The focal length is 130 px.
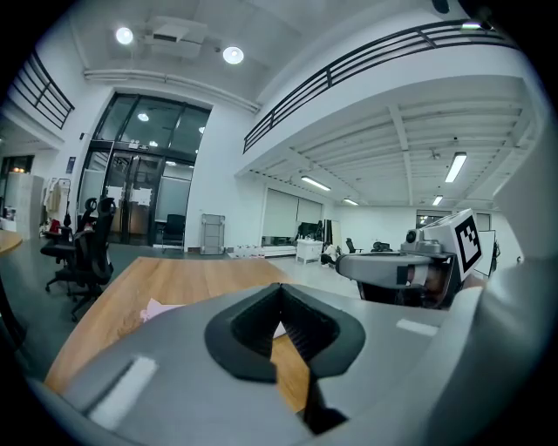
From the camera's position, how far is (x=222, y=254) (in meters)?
3.557

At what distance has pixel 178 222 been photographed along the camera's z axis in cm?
307.2

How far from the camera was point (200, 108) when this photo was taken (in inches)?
124.74

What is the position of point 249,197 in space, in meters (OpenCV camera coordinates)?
(-0.873, -0.746, 4.149)

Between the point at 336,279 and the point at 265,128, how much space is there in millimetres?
4370

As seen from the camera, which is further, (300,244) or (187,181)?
(300,244)

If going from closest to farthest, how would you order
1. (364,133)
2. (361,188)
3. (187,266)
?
1. (187,266)
2. (364,133)
3. (361,188)

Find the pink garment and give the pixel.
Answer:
[160, 308]

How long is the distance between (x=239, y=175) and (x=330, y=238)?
4.992 m

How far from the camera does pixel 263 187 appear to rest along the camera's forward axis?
4414 millimetres

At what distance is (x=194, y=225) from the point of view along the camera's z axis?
3245mm

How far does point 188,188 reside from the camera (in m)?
3.373

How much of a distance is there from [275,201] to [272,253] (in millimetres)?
1949

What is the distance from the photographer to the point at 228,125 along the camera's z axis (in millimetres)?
3487

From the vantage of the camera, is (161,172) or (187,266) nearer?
(187,266)

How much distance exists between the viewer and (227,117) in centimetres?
341.5

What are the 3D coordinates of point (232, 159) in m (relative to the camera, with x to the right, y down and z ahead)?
(-1.362, -1.858, 3.709)

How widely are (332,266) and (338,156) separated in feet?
11.672
